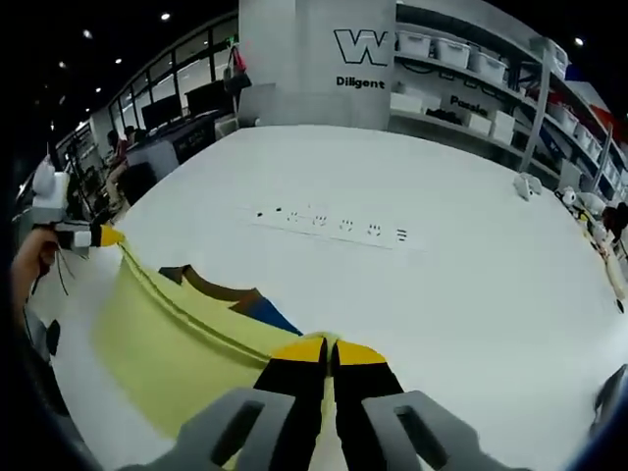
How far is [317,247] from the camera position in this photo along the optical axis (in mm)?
278

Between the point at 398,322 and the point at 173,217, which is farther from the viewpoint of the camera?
the point at 173,217

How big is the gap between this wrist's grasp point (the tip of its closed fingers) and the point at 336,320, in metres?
0.08

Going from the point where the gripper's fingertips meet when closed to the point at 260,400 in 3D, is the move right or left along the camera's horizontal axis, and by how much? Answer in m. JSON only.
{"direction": "left", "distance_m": 0.033}

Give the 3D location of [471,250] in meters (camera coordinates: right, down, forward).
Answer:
(0.230, 0.008, 0.267)

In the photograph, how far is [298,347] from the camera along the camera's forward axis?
0.313 ft

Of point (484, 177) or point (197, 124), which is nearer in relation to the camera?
point (484, 177)

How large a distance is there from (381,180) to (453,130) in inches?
82.71

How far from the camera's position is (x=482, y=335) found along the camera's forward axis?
17.6cm

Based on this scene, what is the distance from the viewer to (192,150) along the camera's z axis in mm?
1613

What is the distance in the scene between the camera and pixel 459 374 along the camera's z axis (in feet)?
0.49

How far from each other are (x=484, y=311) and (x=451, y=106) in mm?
2442

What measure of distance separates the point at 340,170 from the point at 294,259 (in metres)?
0.26

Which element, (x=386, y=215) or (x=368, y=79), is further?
(x=368, y=79)

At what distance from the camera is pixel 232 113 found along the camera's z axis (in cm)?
181.0

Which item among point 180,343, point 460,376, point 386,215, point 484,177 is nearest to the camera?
point 460,376

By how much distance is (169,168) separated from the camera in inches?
60.07

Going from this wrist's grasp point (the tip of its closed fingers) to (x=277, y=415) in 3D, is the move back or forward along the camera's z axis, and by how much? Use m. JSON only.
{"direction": "back", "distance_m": 0.080}

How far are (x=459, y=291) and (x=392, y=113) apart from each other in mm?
1688

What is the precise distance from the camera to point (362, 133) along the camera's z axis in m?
0.65

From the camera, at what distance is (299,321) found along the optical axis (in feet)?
0.68

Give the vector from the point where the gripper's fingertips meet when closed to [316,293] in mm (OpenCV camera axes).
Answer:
(-21, -1, 102)

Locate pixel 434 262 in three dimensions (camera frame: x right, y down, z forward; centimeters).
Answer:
(14.9, 2.3, 25.5)

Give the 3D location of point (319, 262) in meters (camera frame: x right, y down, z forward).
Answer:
(-0.007, 0.021, 0.260)

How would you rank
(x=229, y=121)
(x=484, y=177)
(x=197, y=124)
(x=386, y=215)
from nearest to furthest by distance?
(x=386, y=215) → (x=484, y=177) → (x=197, y=124) → (x=229, y=121)

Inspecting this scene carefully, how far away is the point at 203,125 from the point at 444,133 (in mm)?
2554

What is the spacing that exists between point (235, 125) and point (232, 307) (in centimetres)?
226.3
